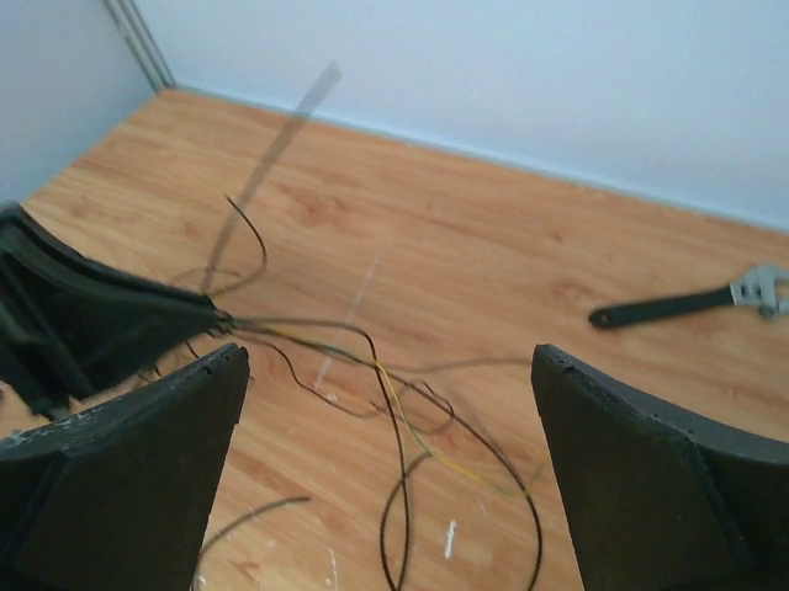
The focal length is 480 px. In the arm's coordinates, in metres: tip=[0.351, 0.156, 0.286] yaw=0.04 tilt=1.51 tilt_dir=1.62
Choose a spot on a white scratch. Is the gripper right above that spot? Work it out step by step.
White scratch: at (450, 532)
Spot straight below the gripper: (428, 531)
Error right in the image ~ 0.017 m
Error up in the image ~ -0.002 m
Image right, in the arm's axes = (cos(yaw), sin(yaw)) = (cos(0.04), sin(0.04)) = (0.999, 0.040)
Image up, in the arm's axes = (-sin(yaw), cos(yaw)) = (-0.040, 0.999)
Move = error right * image right + error up * image up = 0.017 * (0.999, 0.040) + (-0.002) * (-0.040, 0.999) = (0.017, -0.001) m
Goal = tip + move = (0.351, 0.156) + (0.017, -0.001) = (0.368, 0.155) m
Length of the move = sqrt(0.017**2 + (-0.001)**2) = 0.017 m
Lined up (within 0.02 m)? 0.017 < 0.02, so yes
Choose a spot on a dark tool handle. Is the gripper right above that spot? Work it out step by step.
Dark tool handle: at (612, 317)
Spot straight below the gripper: (428, 531)
Error right in the image ~ 0.179 m
Error up in the image ~ 0.176 m
Image right, in the arm's axes = (cos(yaw), sin(yaw)) = (cos(0.04), sin(0.04)) = (0.999, 0.040)
Image up, in the arm's axes = (-sin(yaw), cos(yaw)) = (-0.040, 0.999)
Move = error right * image right + error up * image up = 0.179 * (0.999, 0.040) + 0.176 * (-0.040, 0.999) = (0.172, 0.183) m
Goal = tip + move = (0.351, 0.156) + (0.172, 0.183) = (0.523, 0.339) m
Length of the move = sqrt(0.172**2 + 0.183**2) = 0.251 m
Lined up (within 0.02 m)? 0.251 >= 0.02, so no
